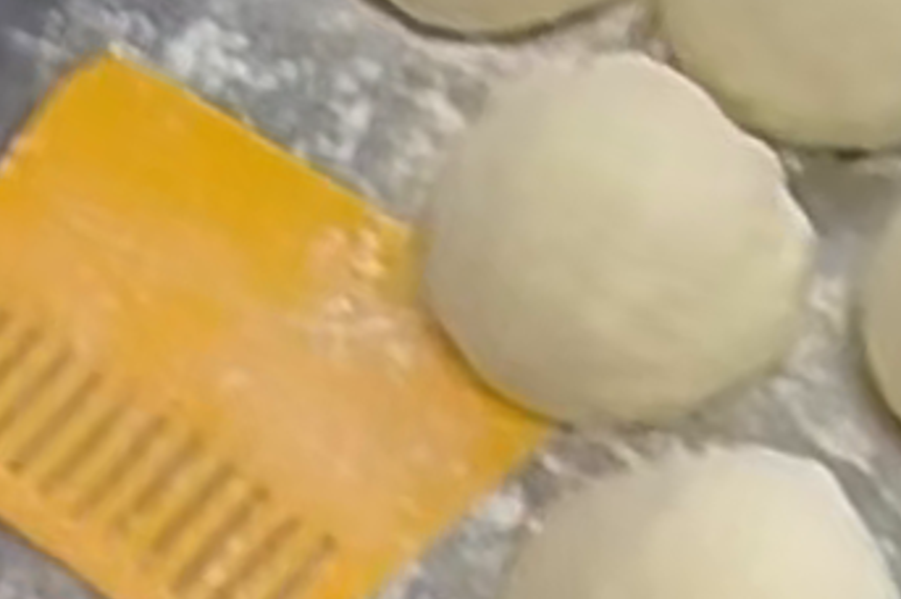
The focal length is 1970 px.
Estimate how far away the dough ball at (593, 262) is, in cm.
46.4
